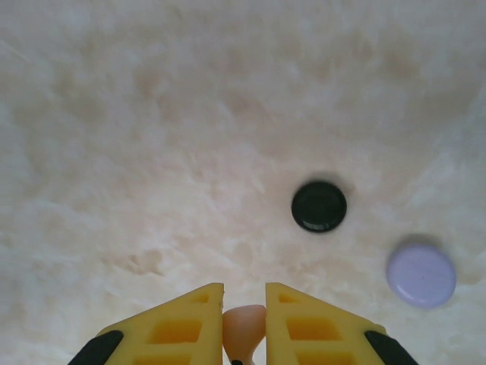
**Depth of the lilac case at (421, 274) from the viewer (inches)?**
9.1 inches.

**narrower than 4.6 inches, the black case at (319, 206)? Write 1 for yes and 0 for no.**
1

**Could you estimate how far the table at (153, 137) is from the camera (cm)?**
34.8 centimetres.

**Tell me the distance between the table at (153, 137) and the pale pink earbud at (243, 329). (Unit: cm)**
29.5 centimetres.

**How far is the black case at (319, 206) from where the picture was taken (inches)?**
10.4 inches.

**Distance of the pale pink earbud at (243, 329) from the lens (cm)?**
9.2 centimetres.

